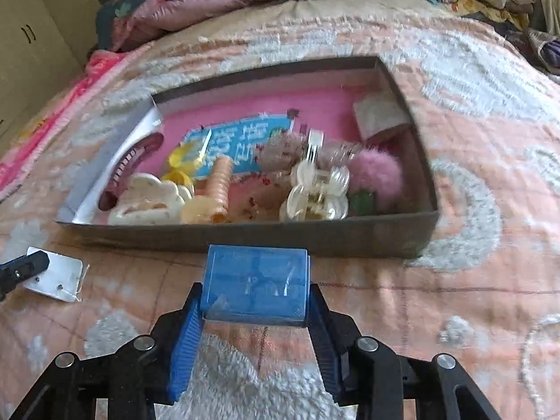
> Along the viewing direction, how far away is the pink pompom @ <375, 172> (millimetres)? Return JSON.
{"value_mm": 139}
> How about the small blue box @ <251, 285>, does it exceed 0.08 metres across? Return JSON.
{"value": false}
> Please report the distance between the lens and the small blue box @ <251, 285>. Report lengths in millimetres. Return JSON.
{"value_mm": 105}
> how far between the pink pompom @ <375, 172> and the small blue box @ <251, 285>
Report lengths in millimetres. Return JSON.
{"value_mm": 92}
